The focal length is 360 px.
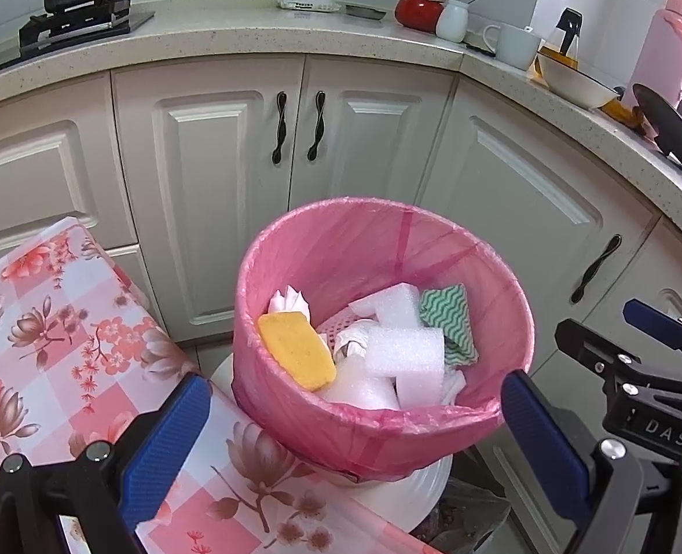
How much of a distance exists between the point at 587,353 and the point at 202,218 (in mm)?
619

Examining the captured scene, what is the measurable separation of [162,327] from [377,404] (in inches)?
26.89

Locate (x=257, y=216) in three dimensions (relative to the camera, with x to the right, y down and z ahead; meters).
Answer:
(-0.160, -0.115, 0.661)

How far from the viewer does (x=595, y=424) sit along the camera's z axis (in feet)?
1.401

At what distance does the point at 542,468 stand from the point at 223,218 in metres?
0.640

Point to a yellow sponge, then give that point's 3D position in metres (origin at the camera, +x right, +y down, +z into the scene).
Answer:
[297, 350], at (-0.033, 0.056, 0.265)

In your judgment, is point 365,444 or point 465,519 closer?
point 365,444

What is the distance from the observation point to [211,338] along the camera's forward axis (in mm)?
886

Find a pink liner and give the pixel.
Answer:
(358, 237)

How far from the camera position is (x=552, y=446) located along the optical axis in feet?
0.233

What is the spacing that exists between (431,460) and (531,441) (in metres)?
0.174

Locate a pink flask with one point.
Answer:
(667, 46)

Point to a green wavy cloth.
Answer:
(447, 321)

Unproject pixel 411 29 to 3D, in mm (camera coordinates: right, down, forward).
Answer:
(176, -638, 747)

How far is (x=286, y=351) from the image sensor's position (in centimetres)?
25.9

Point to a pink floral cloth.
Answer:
(10, 359)

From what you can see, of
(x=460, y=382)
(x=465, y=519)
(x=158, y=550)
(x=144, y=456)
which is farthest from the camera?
(x=465, y=519)

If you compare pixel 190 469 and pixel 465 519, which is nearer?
pixel 190 469

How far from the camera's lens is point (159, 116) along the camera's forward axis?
1.461 ft

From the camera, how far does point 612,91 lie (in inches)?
13.73

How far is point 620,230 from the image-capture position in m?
0.364

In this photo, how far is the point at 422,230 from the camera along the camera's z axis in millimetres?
355

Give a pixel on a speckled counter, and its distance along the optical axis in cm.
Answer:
[242, 35], 38.5 cm
